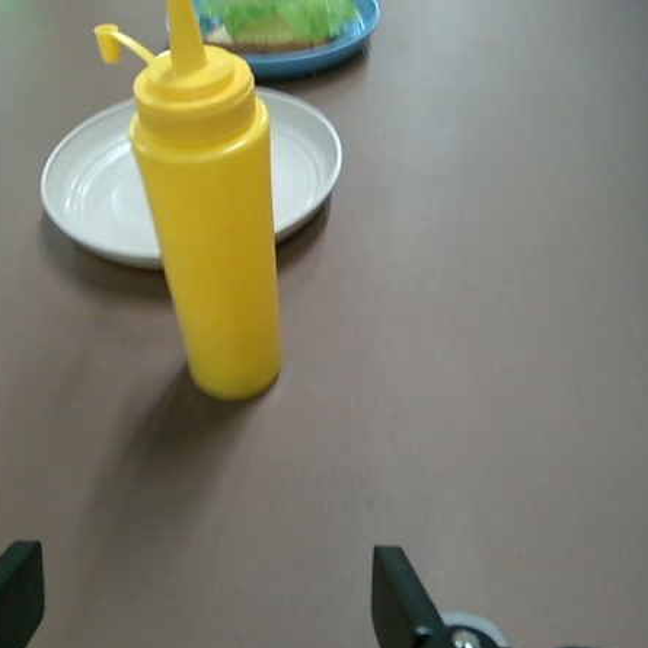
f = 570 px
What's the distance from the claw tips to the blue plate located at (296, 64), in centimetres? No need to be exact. 42
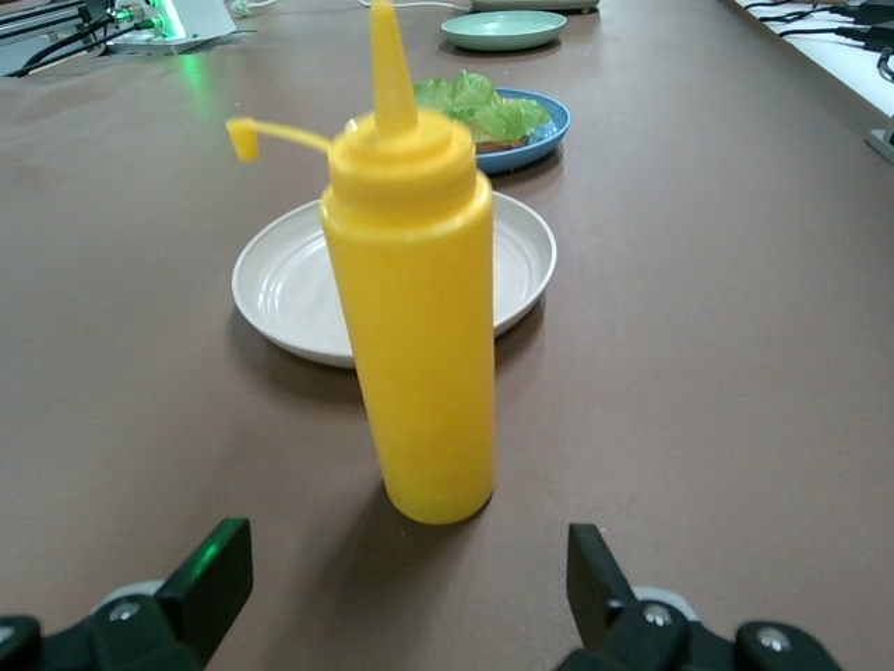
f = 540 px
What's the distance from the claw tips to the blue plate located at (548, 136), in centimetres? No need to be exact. 41
